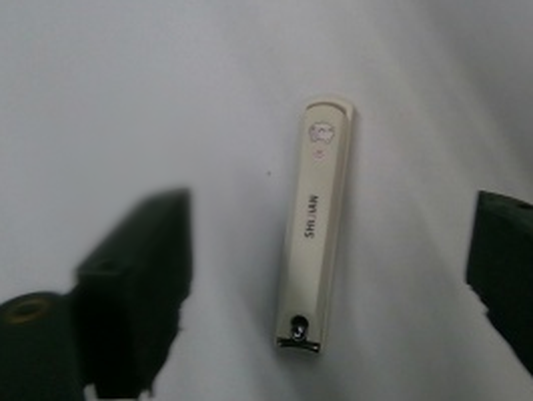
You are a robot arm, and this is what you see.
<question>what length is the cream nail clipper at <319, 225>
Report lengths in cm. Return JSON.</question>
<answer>{"value_cm": 6.8}</answer>
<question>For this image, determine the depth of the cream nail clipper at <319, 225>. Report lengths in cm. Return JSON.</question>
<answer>{"value_cm": 11.3}</answer>
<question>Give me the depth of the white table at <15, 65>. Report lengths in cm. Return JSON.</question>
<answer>{"value_cm": 15.1}</answer>
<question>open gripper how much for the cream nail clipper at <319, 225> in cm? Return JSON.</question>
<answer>{"value_cm": 1.2}</answer>
